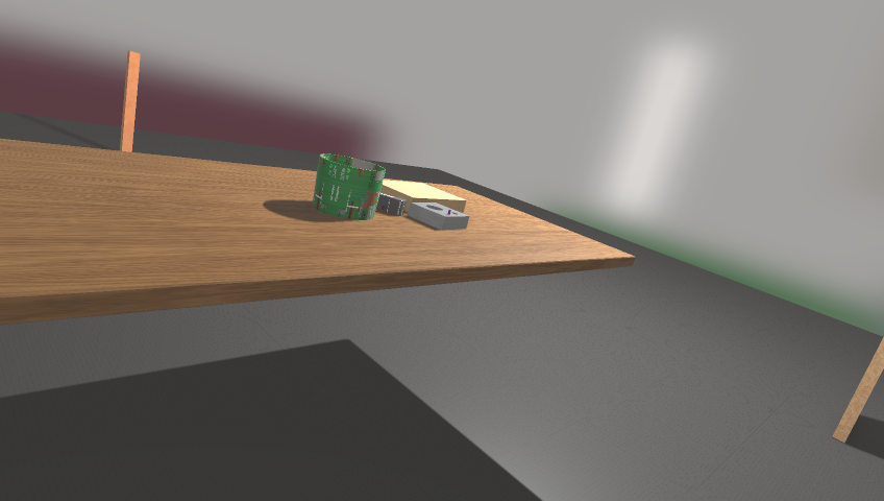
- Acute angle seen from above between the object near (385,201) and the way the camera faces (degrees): 79
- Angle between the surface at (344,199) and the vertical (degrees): 2
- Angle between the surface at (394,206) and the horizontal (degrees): 89
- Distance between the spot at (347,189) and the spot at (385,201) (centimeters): 16.6
